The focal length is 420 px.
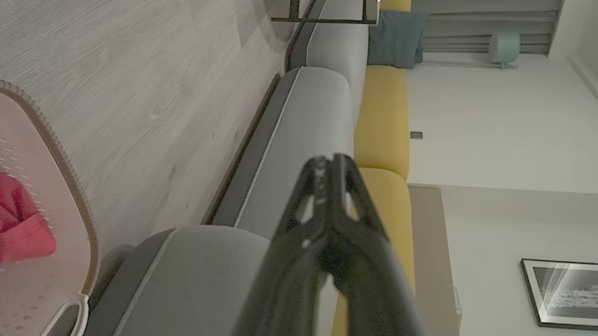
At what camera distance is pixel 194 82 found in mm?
1085

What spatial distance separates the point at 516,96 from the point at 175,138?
3.378 metres

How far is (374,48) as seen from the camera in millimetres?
3103

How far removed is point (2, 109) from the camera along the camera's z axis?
421mm

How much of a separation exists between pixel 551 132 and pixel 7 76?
11.331 feet

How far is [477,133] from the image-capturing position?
10.092 ft

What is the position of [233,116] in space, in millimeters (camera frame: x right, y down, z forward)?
(-218, -174, 1394)

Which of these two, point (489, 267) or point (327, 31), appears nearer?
point (327, 31)

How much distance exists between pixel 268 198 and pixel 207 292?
0.523 metres

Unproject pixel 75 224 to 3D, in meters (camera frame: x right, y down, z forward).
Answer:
(-0.265, 0.064, 0.528)

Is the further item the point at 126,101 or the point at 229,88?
the point at 229,88

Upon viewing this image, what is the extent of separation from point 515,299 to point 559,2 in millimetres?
2939

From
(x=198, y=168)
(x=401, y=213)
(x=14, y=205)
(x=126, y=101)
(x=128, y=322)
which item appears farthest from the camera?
(x=401, y=213)

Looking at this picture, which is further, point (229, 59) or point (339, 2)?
point (339, 2)

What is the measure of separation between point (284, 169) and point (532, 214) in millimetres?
2213

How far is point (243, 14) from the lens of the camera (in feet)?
4.588

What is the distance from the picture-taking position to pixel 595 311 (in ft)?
7.628

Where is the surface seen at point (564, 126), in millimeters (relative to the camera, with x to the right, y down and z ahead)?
(2130, -326, 3115)

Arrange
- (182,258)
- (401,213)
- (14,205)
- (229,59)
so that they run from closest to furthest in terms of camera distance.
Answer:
(14,205)
(182,258)
(229,59)
(401,213)

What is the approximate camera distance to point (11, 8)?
21.65 inches

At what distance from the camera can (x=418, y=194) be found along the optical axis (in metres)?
2.657

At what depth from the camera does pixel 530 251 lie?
2.661m

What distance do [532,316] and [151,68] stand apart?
7.972 ft
